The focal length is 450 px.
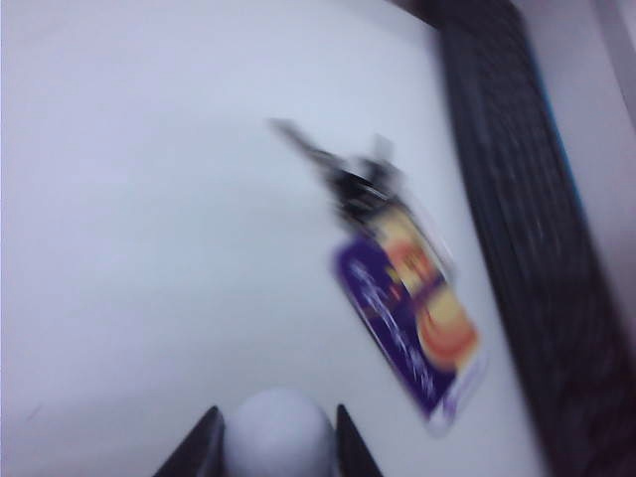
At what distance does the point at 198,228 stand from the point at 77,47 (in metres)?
0.087

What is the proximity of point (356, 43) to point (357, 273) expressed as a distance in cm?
16.1

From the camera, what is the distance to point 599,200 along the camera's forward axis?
0.381 m

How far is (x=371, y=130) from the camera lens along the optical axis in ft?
0.921

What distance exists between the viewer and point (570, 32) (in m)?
0.421

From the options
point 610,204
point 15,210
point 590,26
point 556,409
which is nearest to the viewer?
point 15,210

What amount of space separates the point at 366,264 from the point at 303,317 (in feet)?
0.154

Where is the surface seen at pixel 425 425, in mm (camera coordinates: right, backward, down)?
(51, -229, 95)

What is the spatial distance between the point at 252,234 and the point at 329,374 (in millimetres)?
73

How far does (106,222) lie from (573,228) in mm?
324

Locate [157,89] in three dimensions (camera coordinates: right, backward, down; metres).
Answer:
(-0.073, -0.200, -0.065)

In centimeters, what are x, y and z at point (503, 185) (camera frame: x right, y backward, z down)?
(12.1, -30.6, -3.5)

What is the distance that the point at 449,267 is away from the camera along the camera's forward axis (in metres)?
0.277

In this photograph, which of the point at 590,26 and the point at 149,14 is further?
the point at 590,26

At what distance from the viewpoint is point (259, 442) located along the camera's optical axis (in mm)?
94

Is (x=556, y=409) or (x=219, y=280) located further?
(x=556, y=409)

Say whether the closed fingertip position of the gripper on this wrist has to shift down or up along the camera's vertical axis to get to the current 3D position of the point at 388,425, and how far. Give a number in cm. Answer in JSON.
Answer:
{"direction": "down", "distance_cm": 5.3}

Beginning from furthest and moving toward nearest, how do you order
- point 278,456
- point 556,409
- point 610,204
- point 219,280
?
point 610,204 > point 556,409 > point 219,280 > point 278,456

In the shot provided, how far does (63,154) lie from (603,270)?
36.7 cm

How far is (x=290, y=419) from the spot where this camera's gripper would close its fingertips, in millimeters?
5

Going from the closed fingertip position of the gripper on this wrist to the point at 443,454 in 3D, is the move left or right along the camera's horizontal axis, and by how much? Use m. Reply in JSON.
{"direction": "right", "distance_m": 0.069}

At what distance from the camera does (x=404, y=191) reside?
278mm

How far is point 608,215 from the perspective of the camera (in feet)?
1.227

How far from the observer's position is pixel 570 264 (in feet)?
1.059

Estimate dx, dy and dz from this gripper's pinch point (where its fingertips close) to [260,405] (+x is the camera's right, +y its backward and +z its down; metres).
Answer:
(-0.005, -0.007, 0.001)

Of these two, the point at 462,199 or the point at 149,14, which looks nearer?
the point at 149,14

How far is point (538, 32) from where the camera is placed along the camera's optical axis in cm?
44.6
